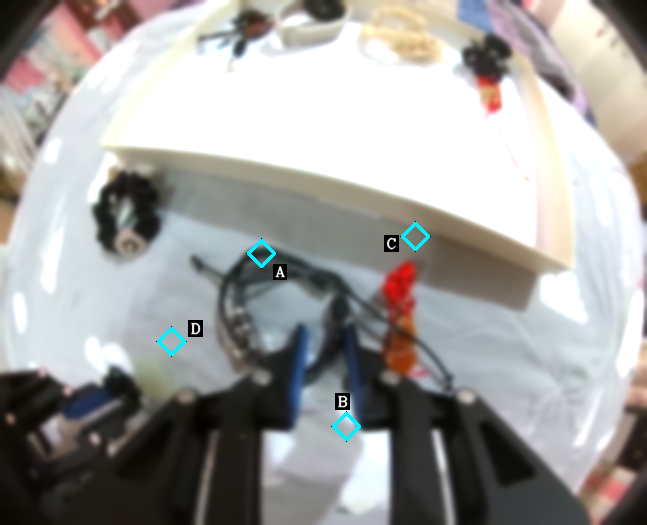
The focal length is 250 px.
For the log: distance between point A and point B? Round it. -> In the real scene, point A and point B are separated by 0.11 metres, point to point.
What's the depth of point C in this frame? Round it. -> The picture puts point C at a depth of 0.13 metres.
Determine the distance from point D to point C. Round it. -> Going straight from point D to point C covers 0.16 metres.
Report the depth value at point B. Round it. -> Point B appears at a camera distance of 0.12 metres.
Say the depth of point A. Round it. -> The distance between the camera and point A comes out to 0.12 metres.
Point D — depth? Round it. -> The distance from the camera to point D is 0.13 metres.
